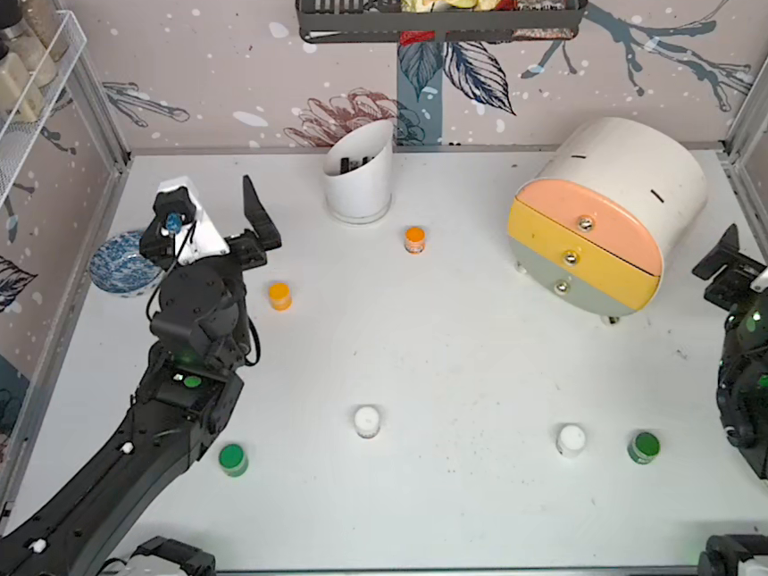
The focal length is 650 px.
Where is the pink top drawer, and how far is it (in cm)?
(597, 215), 85.2 cm
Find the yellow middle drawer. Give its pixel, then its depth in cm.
(635, 284), 85.6 cm
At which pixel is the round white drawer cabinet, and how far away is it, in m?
(596, 229), 0.850 m
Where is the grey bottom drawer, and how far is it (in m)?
(562, 281), 0.964 m
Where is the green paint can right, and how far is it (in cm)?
(645, 448), 83.9 cm
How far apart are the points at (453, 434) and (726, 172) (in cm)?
73.1
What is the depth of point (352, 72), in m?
1.16
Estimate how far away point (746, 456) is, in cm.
62.9
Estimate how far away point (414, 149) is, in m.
1.28
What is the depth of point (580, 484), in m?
0.85
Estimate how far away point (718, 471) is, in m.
0.85
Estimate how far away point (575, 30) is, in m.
0.92
